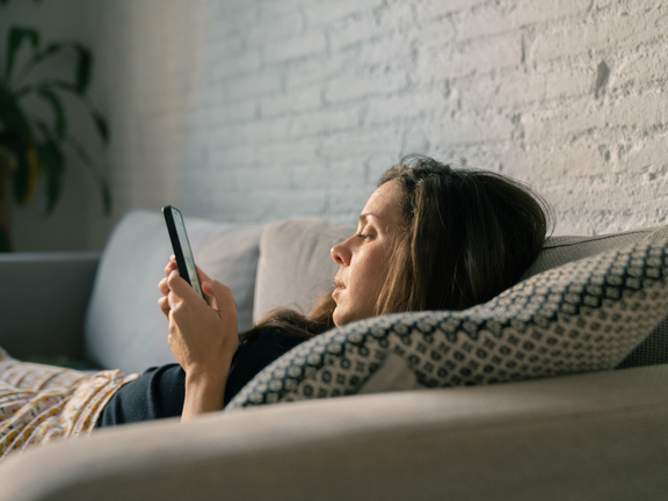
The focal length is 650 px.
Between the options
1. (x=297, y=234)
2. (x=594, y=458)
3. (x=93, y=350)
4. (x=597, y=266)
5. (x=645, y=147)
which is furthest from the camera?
(x=93, y=350)

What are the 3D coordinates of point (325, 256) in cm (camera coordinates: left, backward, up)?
(2, -140, -1)

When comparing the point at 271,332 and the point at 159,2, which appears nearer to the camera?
the point at 271,332

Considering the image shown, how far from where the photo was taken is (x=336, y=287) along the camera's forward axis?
1.28 m

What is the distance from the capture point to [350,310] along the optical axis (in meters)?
1.04

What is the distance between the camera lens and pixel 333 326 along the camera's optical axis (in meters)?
1.15

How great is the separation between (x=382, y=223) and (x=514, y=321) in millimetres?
471

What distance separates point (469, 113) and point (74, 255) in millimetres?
1573

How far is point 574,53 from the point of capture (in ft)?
4.41

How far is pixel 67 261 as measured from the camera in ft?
7.78

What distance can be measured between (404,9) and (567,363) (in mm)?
1379

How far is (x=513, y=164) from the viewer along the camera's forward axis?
150 cm

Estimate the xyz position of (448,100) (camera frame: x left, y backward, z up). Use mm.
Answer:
(-295, -1661, 388)

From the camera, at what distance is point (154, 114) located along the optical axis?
312 cm

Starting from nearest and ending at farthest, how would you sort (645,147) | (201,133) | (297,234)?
1. (645,147)
2. (297,234)
3. (201,133)

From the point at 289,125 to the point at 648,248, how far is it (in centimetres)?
175

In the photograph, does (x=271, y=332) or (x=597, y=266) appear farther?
(x=271, y=332)

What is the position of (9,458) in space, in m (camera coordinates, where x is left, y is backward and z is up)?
(0.24, -0.49, -0.15)

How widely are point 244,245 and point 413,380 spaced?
42.0 inches

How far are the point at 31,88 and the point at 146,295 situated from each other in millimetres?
2055

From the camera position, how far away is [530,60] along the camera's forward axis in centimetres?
144

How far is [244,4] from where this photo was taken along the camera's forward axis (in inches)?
96.7

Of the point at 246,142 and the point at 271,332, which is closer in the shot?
the point at 271,332
